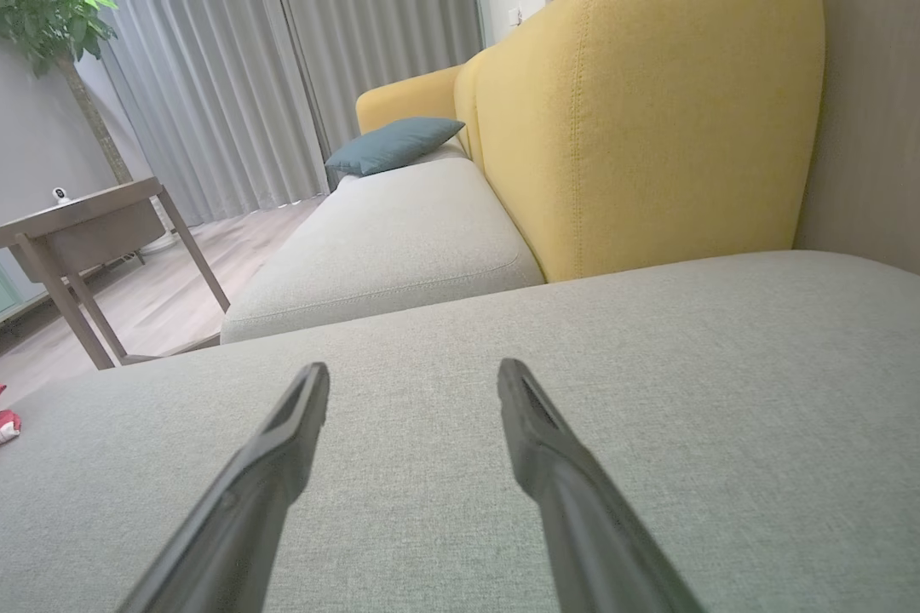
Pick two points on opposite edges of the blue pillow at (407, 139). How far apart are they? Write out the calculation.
Physical size ≈ 53.5 cm
Edges: (336, 169), (455, 120)
Apparent size = sqrt((455 - 336)^2 + (169 - 120)^2) = 129 px
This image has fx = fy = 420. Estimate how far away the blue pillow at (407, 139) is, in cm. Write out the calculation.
Distance = focal length * physical size / apparent size = 420 * 53.5 / 129 = 174.2 cm
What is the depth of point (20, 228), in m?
0.912
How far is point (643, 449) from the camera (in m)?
0.241
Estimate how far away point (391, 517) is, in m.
0.241
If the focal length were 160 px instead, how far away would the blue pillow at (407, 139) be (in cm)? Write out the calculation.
Distance = focal length * physical size / apparent size = 160 * 53.5 / 129 = 66.4 cm
